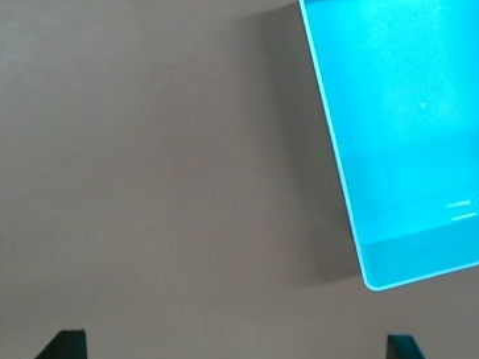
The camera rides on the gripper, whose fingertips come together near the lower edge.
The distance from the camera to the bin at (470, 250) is 55 cm.
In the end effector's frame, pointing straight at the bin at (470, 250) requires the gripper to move down.
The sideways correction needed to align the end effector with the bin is 23 cm to the right.
